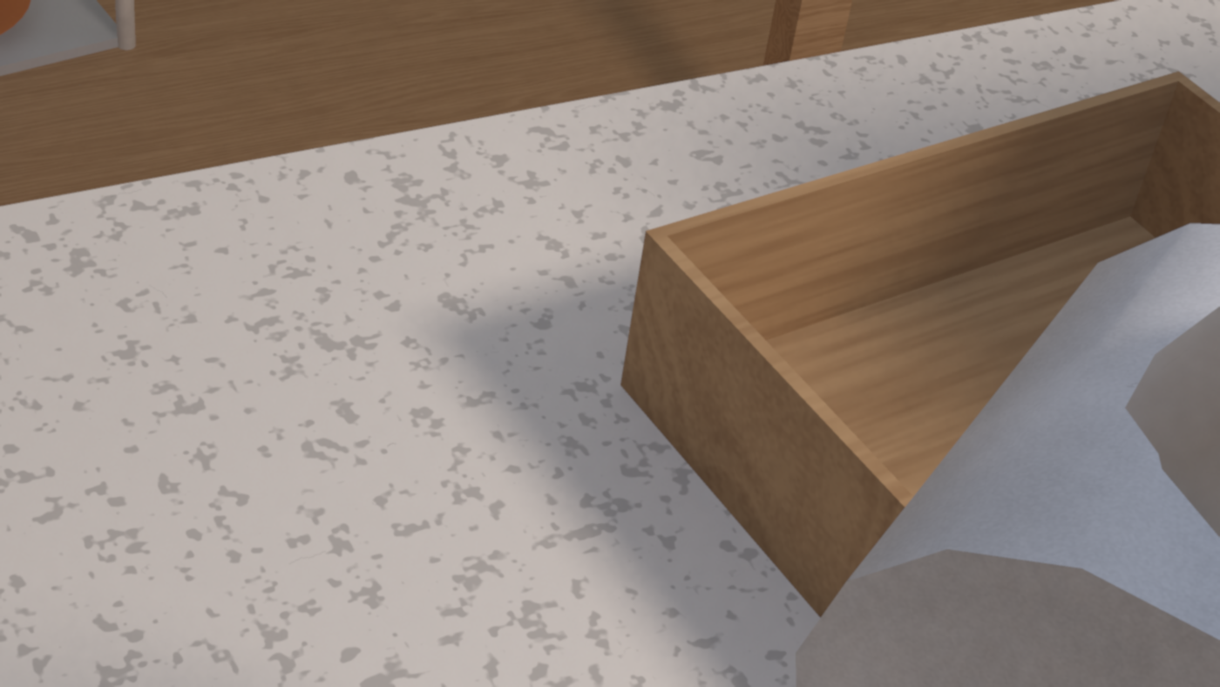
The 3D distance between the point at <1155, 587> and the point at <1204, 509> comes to 2 cm.
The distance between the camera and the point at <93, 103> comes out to 225 cm.
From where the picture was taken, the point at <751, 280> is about 62 cm away.
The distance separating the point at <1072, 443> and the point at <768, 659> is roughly 25 cm.
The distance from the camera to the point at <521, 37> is 244 cm.
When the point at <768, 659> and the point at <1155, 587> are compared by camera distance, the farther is the point at <768, 659>.
